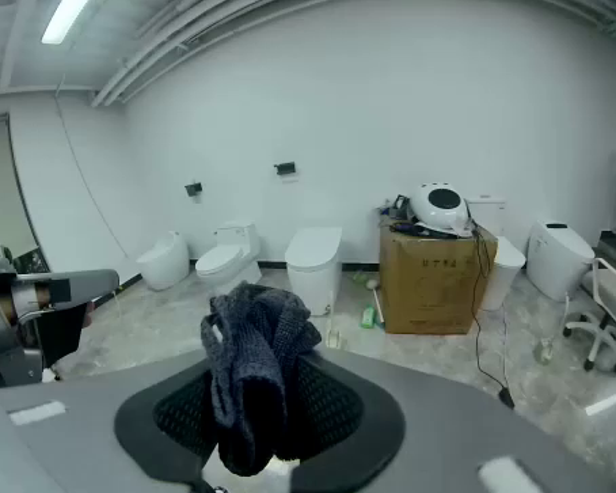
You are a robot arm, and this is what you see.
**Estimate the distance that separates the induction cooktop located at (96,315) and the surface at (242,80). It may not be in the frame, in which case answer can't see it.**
can't see it

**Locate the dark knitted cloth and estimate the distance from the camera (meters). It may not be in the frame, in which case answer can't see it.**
(253,356), 0.08m

